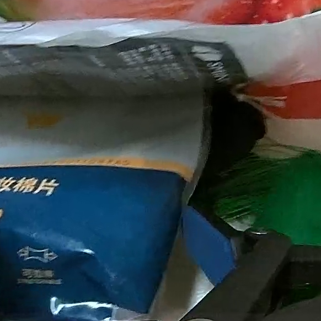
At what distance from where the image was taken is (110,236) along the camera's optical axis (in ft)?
0.453

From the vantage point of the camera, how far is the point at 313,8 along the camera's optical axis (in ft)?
0.638

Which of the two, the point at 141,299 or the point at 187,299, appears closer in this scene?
the point at 141,299

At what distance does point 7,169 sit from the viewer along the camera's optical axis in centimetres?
16.7

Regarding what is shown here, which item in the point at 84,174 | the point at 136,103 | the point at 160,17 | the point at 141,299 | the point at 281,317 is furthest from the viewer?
the point at 160,17

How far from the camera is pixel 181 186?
160 mm

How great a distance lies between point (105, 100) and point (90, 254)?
92 millimetres

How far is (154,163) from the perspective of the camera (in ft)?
0.548

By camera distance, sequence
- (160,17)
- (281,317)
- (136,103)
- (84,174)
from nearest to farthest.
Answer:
(281,317) < (84,174) < (136,103) < (160,17)

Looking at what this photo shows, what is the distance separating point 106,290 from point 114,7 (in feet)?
0.526

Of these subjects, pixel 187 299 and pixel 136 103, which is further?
pixel 136 103

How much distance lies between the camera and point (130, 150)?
0.579 ft

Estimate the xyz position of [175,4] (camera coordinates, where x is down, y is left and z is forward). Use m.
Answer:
(-0.084, -0.010, 0.214)

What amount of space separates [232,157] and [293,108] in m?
0.055

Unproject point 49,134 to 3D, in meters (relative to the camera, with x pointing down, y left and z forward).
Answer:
(-0.012, 0.054, 0.196)

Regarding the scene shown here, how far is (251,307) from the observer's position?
74mm

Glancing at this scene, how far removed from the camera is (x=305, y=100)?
226 millimetres

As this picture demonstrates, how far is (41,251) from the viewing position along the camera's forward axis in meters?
0.137

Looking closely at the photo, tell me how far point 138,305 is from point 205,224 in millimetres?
38

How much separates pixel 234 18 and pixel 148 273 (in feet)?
0.471

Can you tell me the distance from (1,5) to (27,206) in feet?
0.528

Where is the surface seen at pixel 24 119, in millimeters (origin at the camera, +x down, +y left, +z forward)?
(-21, 71, 206)
